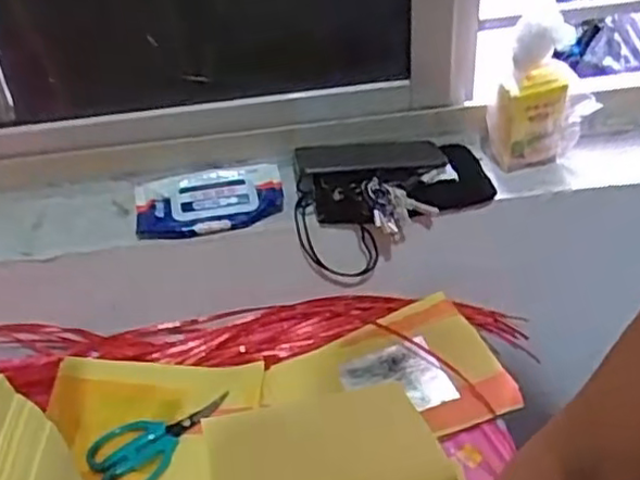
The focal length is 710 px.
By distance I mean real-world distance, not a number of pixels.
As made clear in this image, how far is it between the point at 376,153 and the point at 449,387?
0.28 m

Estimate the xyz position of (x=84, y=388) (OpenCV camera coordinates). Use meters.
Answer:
(-0.261, 0.164, 0.785)

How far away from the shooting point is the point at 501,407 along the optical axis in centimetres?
72.6

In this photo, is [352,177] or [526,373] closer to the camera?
[352,177]

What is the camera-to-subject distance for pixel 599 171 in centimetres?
80.8

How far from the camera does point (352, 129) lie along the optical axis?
33.12 inches

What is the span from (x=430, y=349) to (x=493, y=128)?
0.864ft

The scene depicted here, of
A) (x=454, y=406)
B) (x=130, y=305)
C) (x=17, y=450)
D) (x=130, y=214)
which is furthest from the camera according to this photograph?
(x=130, y=305)

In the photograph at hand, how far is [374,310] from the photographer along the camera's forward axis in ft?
2.77

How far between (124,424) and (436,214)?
400 mm

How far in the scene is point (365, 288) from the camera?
85.8 centimetres

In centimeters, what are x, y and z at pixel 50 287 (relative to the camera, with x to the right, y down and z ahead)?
(-33.1, 5.8, 87.0)

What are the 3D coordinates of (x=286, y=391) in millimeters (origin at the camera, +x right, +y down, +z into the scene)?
(-37, 167, 788)

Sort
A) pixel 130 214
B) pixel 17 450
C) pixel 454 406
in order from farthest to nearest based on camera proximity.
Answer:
pixel 130 214 → pixel 454 406 → pixel 17 450

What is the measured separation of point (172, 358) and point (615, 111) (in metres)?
0.58

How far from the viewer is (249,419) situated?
20.32 inches

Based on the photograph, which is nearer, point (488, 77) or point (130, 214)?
point (130, 214)

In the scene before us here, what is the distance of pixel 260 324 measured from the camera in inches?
33.05

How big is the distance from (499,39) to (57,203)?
1.982 feet

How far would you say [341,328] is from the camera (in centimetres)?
82.6

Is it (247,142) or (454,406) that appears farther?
(247,142)

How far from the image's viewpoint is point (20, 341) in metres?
0.84

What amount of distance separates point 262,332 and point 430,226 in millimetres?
229
